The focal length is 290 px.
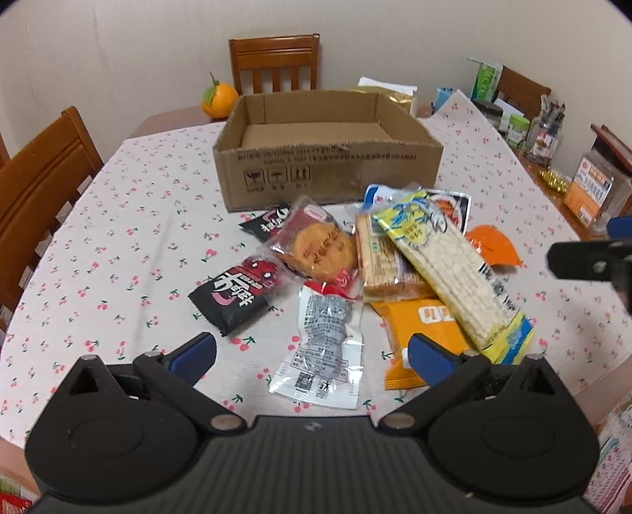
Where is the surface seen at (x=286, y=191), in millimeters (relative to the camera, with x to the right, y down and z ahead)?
(-29, -82, 317)

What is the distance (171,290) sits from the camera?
254mm

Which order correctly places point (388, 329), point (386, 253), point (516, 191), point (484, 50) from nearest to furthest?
point (388, 329), point (386, 253), point (516, 191), point (484, 50)

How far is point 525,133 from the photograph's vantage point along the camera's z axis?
47.6cm

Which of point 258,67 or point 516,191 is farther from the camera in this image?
point 258,67

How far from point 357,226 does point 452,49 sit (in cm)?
151.4

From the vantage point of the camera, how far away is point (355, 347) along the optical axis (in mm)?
214

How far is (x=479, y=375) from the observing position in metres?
0.077

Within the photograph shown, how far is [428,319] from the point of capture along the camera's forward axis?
203 millimetres

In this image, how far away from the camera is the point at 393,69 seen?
1172 mm

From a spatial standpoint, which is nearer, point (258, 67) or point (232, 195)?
point (232, 195)

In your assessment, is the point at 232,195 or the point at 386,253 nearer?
the point at 386,253

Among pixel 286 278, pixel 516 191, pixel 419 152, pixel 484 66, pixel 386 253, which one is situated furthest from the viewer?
pixel 484 66

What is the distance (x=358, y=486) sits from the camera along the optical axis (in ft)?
0.134

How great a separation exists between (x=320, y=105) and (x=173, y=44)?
3.502 feet

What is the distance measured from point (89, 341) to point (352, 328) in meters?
0.242

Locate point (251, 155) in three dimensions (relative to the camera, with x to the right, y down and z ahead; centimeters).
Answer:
(-6.2, -11.0, 27.6)

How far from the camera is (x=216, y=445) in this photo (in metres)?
0.050

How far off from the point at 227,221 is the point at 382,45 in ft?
4.325

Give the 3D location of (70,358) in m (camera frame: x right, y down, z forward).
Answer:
(-0.228, 0.087, 0.195)

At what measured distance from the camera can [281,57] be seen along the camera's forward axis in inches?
40.73

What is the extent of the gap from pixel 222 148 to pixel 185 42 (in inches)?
46.42

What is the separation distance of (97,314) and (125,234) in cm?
11.8
